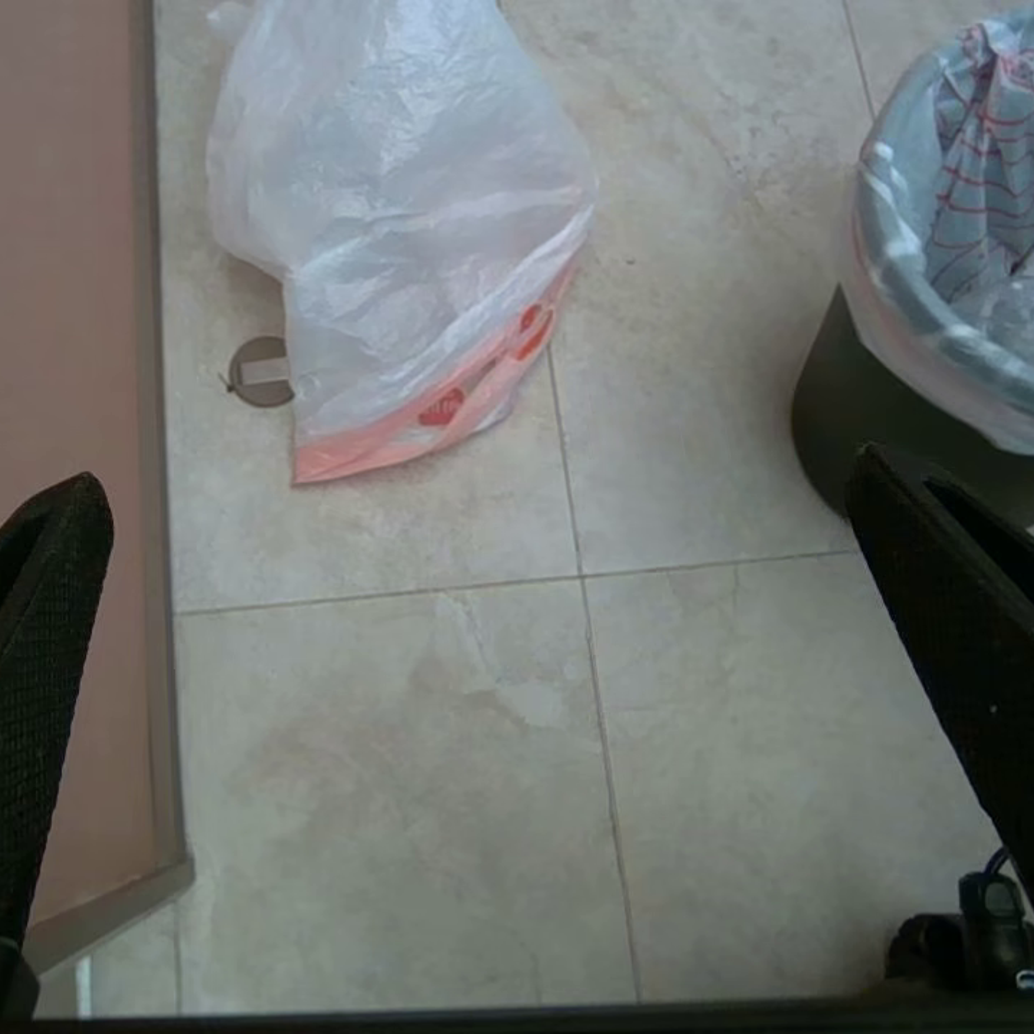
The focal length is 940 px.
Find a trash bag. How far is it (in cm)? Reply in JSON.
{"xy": [399, 177], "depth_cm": 62.0}
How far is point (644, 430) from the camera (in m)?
0.72
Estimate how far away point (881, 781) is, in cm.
65.3
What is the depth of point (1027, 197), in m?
0.54
